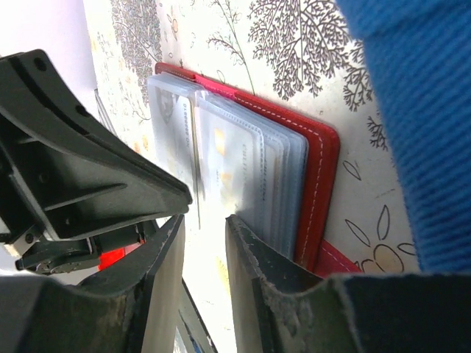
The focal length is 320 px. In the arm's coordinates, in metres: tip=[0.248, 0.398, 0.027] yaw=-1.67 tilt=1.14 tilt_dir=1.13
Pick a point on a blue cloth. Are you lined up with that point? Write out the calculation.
Blue cloth: pixel (441, 42)
Where the gripper would land if lowered straight down: (249, 205)
Gap right in the image ≈ 0.083 m
Gap up in the image ≈ 0.090 m
Image right, in the arm's axes = (cos(yaw), sin(yaw)) = (cos(-1.67), sin(-1.67)) = (-0.099, -0.995)
Image up, in the arm's axes = (-sin(yaw), cos(yaw)) = (0.995, -0.099)
Move = gap right × image right + gap up × image up = 0.083 × (-0.099, -0.995) + 0.090 × (0.995, -0.099) = (0.081, -0.091) m
New position = tip + move = (0.248, 0.398) + (0.081, -0.091) = (0.329, 0.307) m
Length of the move = √(0.081² + (-0.091)²) = 0.122 m
Lined up (within 0.02 m)? 0.122 ≥ 0.02, so no
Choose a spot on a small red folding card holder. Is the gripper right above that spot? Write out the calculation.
Small red folding card holder: pixel (310, 248)
Where the gripper would land if lowered straight down: (249, 205)
Gap right in the image ≈ 0.046 m
Gap up in the image ≈ 0.013 m (measured parallel to the ground, though from here the point appears below the landing spot)
Image right, in the arm's axes = (cos(yaw), sin(yaw)) = (cos(-1.67), sin(-1.67)) = (-0.099, -0.995)
Image up, in the arm's axes = (-sin(yaw), cos(yaw)) = (0.995, -0.099)
Move = gap right × image right + gap up × image up = 0.046 × (-0.099, -0.995) + 0.013 × (0.995, -0.099) = (0.008, -0.047) m
New position = tip + move = (0.248, 0.398) + (0.008, -0.047) = (0.256, 0.351) m
Length of the move = √(0.008² + (-0.047)²) = 0.048 m
Lined up (within 0.02 m)? 0.048 ≥ 0.02, so no
